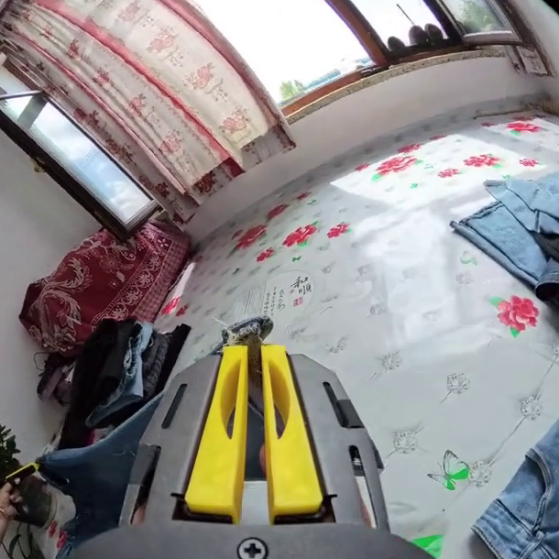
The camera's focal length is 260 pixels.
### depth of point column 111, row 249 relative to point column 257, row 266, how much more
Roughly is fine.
approx. 33 cm

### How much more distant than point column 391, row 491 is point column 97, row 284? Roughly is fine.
approx. 96 cm

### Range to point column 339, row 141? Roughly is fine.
approx. 151 cm

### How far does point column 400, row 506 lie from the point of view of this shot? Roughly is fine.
approx. 24 cm

